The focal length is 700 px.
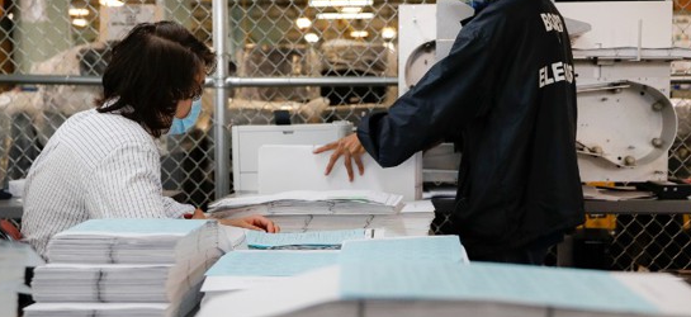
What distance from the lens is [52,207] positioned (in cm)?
186

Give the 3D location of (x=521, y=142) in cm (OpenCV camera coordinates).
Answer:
(54, -5, 213)

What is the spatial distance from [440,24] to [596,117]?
0.74 meters

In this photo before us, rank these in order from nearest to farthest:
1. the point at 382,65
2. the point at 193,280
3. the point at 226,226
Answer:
the point at 193,280 < the point at 226,226 < the point at 382,65

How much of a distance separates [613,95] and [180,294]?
2.15 meters

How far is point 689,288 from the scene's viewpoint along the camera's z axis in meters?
0.69

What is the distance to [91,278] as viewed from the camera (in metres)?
1.09

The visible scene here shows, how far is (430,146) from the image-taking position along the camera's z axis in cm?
224

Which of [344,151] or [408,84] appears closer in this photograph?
[344,151]

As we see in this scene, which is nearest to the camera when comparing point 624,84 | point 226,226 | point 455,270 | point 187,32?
point 455,270

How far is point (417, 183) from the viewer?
2467 mm

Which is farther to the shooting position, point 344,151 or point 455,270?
point 344,151

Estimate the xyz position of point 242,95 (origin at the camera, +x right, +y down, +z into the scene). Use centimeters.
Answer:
(-75, -46, 513)

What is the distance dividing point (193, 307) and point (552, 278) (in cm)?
76

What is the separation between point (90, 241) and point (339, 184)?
4.33ft

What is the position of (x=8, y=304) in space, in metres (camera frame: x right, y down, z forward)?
(-0.41, 0.18, 0.86)

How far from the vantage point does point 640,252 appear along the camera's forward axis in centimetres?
400

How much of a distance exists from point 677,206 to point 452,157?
0.88 m

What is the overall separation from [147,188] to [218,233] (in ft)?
1.10

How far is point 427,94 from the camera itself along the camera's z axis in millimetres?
2164

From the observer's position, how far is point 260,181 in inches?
93.1

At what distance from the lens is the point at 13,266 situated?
850mm

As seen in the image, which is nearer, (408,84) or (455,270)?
(455,270)
